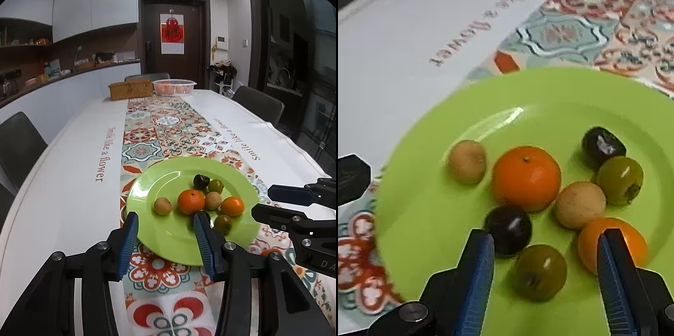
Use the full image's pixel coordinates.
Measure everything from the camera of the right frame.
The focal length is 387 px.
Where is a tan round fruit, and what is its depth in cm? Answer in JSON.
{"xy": [468, 162], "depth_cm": 23.9}
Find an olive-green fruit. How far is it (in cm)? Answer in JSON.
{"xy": [538, 272], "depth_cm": 17.9}
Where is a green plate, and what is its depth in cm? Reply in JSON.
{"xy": [427, 225], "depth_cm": 22.2}
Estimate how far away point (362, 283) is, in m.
0.205
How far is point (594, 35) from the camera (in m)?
0.386
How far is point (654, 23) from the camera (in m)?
0.399
